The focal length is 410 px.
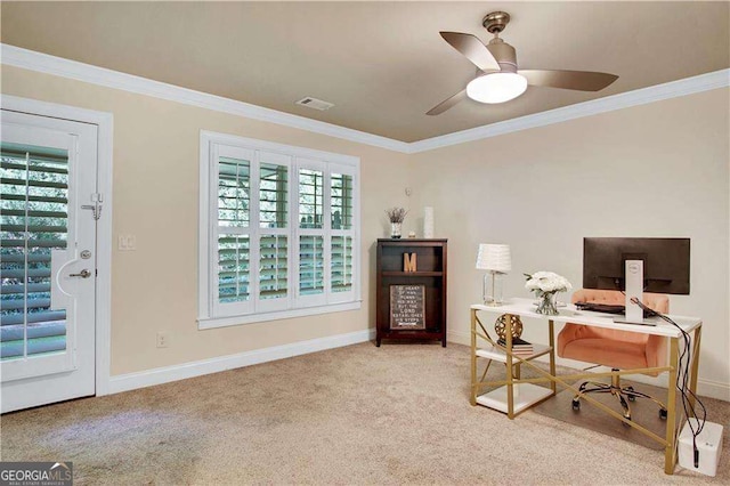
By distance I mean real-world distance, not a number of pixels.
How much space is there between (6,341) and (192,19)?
239 centimetres

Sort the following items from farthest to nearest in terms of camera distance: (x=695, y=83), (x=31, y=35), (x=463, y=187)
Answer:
(x=463, y=187) > (x=695, y=83) > (x=31, y=35)

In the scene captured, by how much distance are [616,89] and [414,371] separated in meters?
2.95

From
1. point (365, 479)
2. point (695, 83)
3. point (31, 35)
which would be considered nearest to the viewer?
point (365, 479)

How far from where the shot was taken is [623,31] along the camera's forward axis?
2.48m

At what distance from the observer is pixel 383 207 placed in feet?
16.8

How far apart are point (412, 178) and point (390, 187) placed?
0.36m

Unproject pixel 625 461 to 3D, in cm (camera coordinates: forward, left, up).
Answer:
(221, -140, -117)

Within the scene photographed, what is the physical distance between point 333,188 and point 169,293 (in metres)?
2.03

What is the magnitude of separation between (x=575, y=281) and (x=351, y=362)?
88.9 inches

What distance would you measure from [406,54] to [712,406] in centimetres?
331

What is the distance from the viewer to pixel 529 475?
6.83ft

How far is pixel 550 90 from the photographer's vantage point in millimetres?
3457

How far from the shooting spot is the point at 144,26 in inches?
96.4

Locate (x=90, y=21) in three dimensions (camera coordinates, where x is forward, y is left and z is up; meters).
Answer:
(2.40, 1.60, 1.29)

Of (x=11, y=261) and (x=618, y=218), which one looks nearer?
(x=11, y=261)

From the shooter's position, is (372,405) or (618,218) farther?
(618,218)

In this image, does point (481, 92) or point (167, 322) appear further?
point (167, 322)

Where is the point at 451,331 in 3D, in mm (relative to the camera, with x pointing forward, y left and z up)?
(4891, -1024, -1051)

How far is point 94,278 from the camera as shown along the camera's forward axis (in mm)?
3070

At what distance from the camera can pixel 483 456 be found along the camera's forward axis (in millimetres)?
2258

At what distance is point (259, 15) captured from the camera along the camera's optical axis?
232 centimetres

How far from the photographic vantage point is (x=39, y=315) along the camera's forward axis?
9.31 feet
